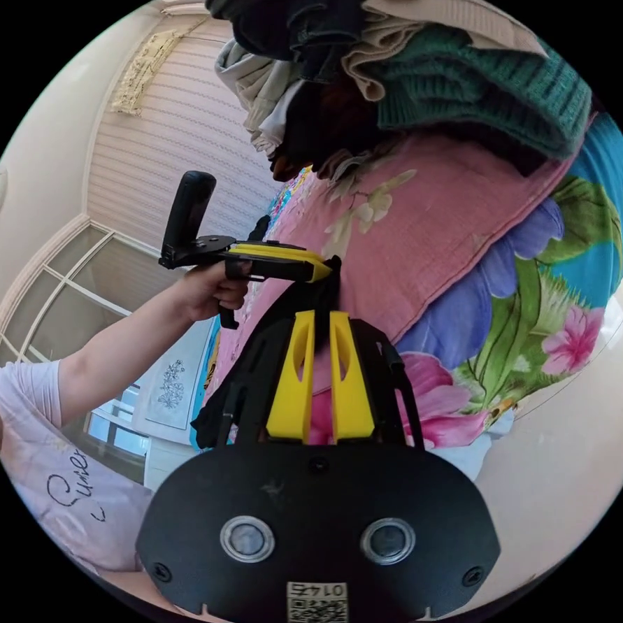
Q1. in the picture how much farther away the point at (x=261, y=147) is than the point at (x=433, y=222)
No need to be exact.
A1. 176 mm

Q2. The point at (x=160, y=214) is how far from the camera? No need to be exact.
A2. 1736 mm

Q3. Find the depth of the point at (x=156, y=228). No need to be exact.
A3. 1856 mm

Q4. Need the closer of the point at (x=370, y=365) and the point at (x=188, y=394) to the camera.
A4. the point at (x=370, y=365)

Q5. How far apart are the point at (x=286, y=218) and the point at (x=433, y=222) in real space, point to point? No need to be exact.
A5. 588 mm

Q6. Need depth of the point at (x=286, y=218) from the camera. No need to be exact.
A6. 622 mm

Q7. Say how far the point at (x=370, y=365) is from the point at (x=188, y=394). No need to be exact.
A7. 1853 mm

